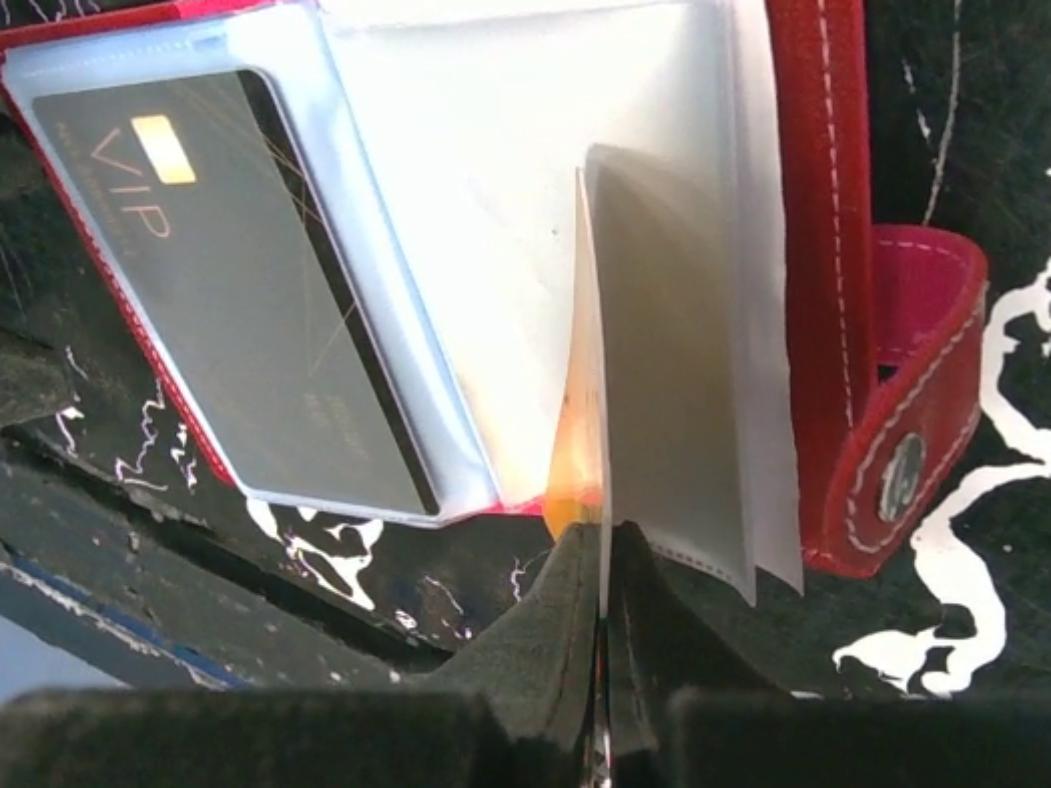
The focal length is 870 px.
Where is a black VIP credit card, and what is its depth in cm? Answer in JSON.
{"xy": [173, 149], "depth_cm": 13.8}
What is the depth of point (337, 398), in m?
0.161
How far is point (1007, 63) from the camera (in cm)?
9.8
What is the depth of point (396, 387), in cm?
15.5
